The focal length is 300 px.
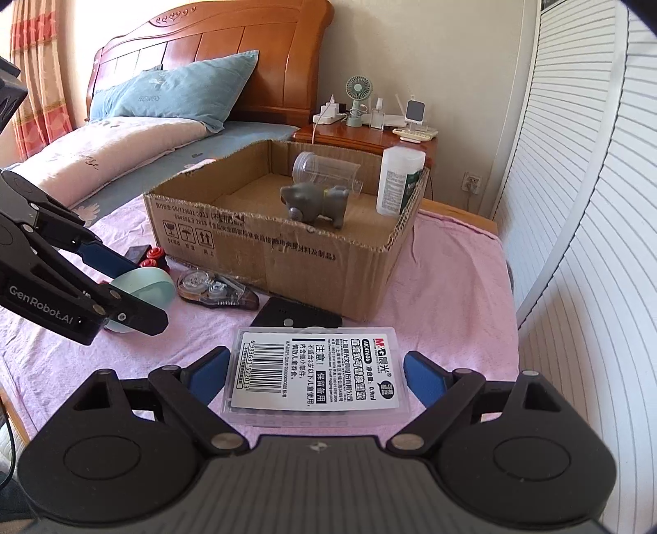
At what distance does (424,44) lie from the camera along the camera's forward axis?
2.977 ft

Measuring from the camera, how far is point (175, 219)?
27.0 cm

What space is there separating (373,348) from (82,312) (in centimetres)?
13.4

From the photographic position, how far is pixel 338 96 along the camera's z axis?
1153 millimetres

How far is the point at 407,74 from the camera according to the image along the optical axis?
1016 mm

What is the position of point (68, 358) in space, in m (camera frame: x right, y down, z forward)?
(-0.228, 0.070, 0.204)

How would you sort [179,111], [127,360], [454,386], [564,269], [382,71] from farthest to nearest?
1. [382,71]
2. [179,111]
3. [564,269]
4. [127,360]
5. [454,386]

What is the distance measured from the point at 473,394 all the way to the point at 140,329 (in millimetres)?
169

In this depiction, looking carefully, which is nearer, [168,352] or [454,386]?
[454,386]

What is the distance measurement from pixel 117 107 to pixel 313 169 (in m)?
1.318

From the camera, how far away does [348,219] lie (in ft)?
1.203

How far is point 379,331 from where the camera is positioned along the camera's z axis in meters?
0.150

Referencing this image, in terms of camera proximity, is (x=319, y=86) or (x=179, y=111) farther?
(x=319, y=86)

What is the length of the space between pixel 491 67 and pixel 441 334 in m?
1.238

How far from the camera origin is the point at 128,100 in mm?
1009

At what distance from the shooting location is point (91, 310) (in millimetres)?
104

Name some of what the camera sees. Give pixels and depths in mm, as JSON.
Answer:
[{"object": "barcode label", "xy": [314, 370], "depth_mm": 133}]

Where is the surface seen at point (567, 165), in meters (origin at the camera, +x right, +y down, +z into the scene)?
(0.595, -0.279, 0.510)
